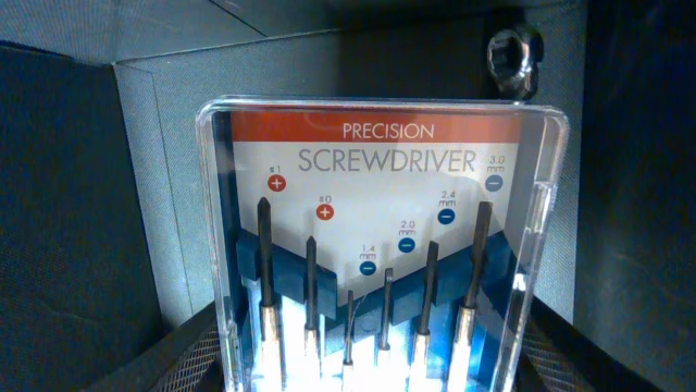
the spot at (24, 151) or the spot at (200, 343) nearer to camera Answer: the spot at (200, 343)
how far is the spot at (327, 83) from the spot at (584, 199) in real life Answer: 0.108m
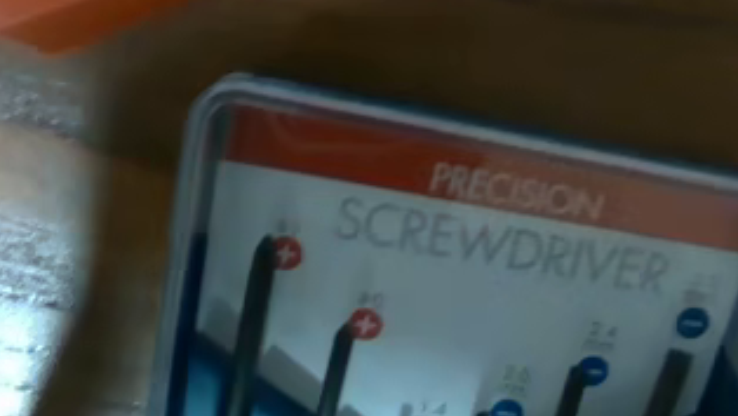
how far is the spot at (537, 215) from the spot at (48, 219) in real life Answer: 0.060m
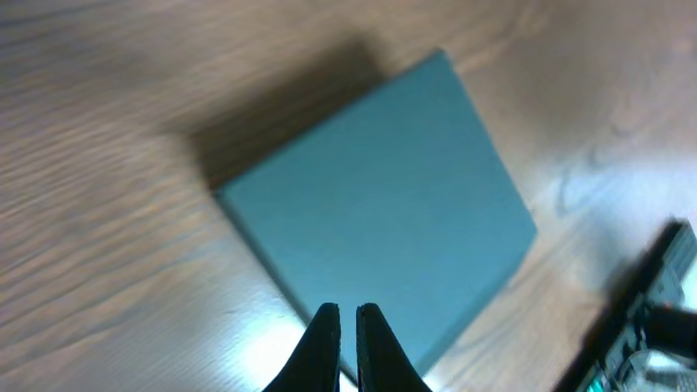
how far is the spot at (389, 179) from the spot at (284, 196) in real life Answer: 0.076m
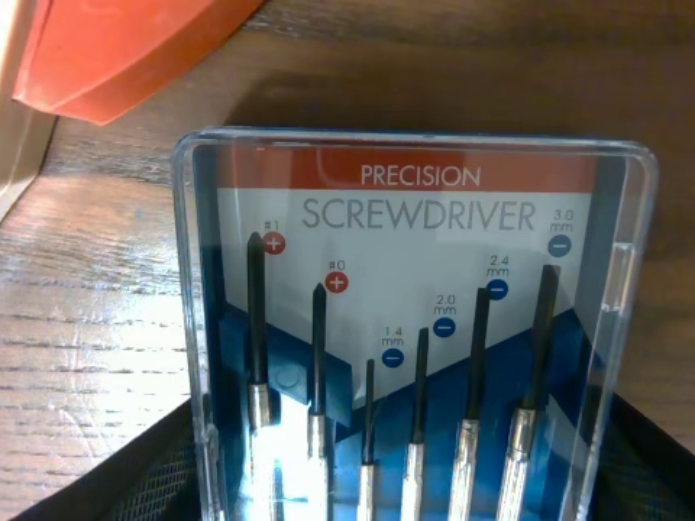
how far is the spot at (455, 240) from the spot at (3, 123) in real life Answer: 0.069m
